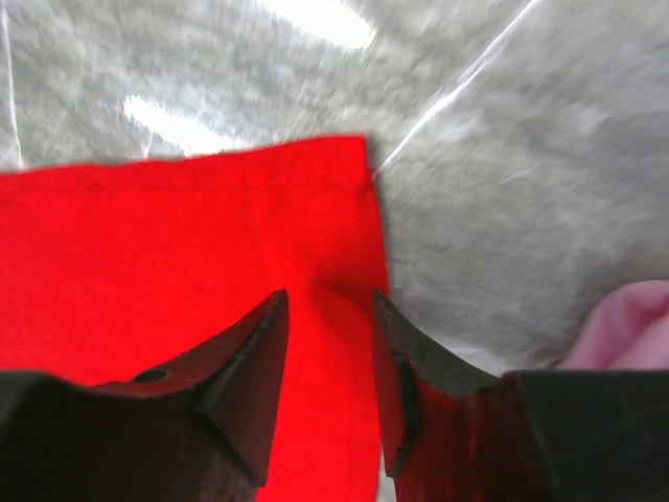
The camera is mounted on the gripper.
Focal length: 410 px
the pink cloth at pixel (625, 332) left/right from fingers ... 4 in right
